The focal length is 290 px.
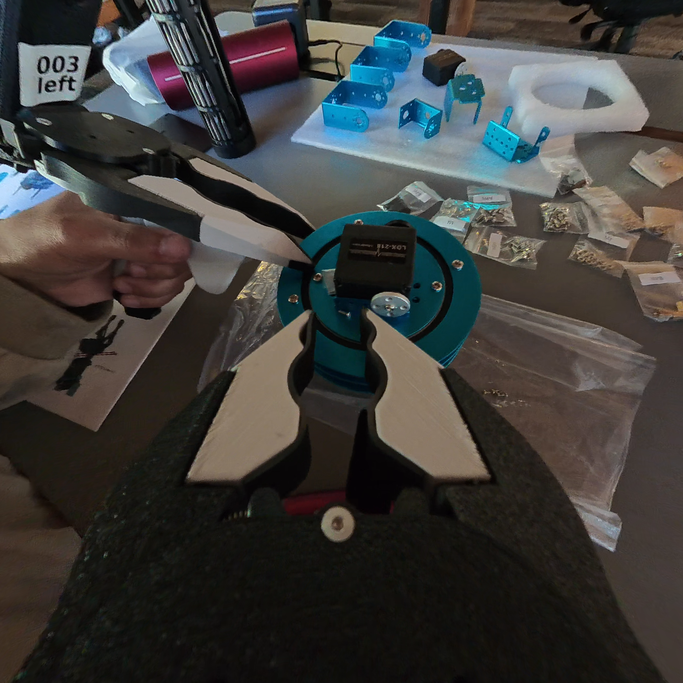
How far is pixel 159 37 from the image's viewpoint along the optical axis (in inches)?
16.47

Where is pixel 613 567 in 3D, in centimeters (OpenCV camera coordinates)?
(15.3, 12.7, 16.1)

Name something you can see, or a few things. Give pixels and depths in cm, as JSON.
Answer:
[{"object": "black servo", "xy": [373, 259], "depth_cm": 14.9}]

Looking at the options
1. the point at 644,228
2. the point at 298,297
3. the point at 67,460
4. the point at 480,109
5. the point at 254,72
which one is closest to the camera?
the point at 298,297

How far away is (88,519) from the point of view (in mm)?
201

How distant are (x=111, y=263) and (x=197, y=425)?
192 millimetres

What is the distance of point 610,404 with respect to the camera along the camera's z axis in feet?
0.647

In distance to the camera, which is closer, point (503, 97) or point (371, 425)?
point (371, 425)

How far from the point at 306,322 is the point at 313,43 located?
1.924 ft

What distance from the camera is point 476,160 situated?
0.315 m

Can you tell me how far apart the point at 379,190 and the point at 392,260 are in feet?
0.690

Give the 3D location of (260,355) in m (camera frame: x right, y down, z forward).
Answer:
(-0.029, 0.005, 0.101)

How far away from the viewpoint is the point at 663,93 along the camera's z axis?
33.9 centimetres

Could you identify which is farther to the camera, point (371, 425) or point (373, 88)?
point (373, 88)

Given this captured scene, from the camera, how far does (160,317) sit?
27.1 cm

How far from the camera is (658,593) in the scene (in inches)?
6.09

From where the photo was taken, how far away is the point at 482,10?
2.105 metres

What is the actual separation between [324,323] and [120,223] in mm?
134
